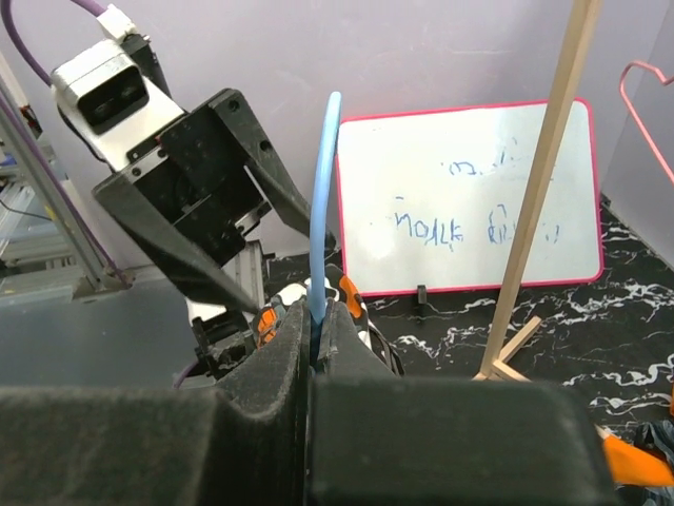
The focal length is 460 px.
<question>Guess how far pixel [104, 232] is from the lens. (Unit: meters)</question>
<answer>0.827 m</answer>
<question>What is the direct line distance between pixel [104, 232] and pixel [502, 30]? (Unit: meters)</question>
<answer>0.762 m</answer>
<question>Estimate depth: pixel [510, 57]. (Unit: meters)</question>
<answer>0.757 m</answer>
